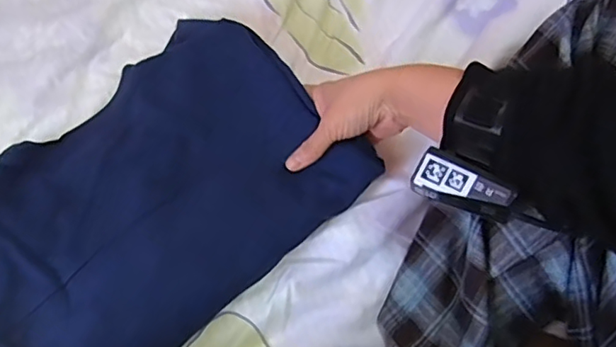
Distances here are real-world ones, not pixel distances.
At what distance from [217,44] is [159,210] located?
17.3 cm

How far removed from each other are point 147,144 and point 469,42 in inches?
13.22

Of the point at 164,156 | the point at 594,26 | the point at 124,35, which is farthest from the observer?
the point at 124,35

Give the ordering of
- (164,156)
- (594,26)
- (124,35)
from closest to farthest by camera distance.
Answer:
(594,26) → (164,156) → (124,35)

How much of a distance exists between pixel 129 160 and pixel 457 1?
36.7 centimetres

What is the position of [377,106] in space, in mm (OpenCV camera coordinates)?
(54, -53, 443)

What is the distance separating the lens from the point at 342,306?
478mm

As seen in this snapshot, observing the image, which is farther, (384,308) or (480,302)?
(384,308)

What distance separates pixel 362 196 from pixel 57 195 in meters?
0.273

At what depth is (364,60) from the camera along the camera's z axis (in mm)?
554

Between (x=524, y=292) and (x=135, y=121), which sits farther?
(x=135, y=121)

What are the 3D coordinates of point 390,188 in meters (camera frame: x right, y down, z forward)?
(0.072, 0.014, 0.496)

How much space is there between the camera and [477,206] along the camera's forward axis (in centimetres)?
39.1

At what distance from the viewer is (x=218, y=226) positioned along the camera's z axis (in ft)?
1.526

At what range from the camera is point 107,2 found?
547mm

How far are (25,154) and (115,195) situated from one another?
0.094 m

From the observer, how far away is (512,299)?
1.414ft

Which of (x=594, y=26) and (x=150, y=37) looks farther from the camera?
(x=150, y=37)

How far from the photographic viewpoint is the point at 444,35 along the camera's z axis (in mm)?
567

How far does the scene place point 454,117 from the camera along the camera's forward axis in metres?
0.402

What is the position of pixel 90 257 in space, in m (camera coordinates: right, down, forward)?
(-0.185, 0.071, 0.444)

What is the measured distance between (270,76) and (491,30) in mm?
233

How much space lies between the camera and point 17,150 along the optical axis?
47.2 cm
